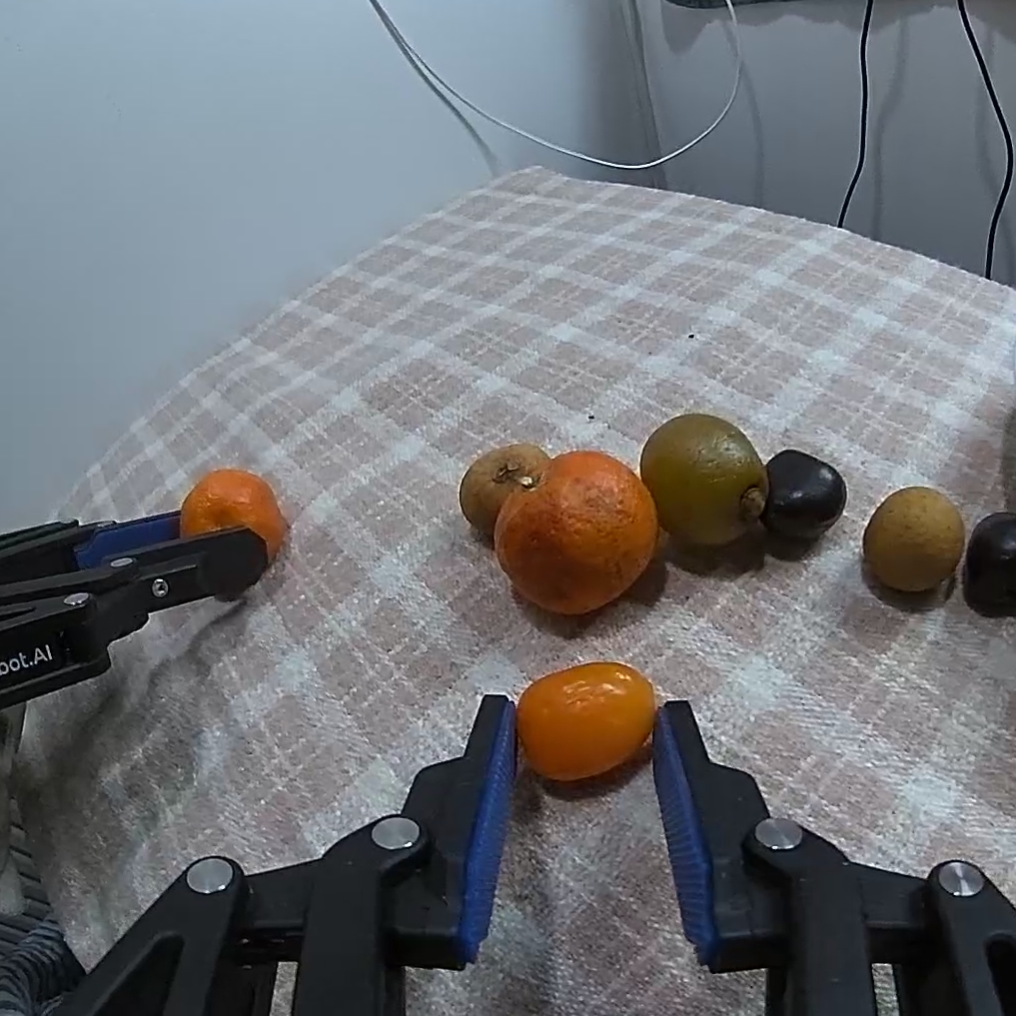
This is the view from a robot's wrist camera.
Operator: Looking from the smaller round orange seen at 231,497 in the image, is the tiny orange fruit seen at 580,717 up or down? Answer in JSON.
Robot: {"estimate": "down"}
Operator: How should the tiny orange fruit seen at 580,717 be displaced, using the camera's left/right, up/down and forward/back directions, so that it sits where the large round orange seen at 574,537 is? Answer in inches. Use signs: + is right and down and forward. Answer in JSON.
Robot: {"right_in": 0.0, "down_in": -1.4, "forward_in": 0.7}
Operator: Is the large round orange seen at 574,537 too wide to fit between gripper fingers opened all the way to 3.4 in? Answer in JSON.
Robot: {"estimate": false}
